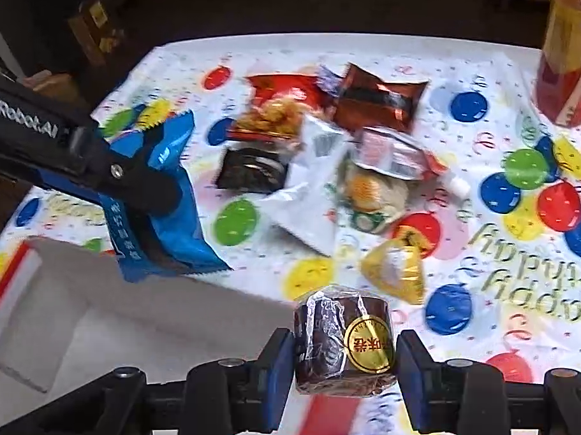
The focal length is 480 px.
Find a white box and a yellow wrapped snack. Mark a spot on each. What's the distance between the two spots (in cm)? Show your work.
White box: pixel (94, 311), depth ~ 40.9 cm
Yellow wrapped snack: pixel (397, 263), depth ~ 35.6 cm
Gap across the image ~ 28.5 cm
Depth gap = 40.9 - 35.6 = 5.3 cm
Straight-line distance = sqrt(gap across the image**2 + depth gap**2) = sqrt(28.5**2 + 5.3**2) = 29.0 cm
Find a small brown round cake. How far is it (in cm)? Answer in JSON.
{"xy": [342, 346], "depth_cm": 13.8}
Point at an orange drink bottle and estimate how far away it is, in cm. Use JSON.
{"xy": [575, 37], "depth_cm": 37.6}
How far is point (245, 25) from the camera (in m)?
2.090
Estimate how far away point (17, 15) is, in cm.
178.3
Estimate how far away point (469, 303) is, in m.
0.364
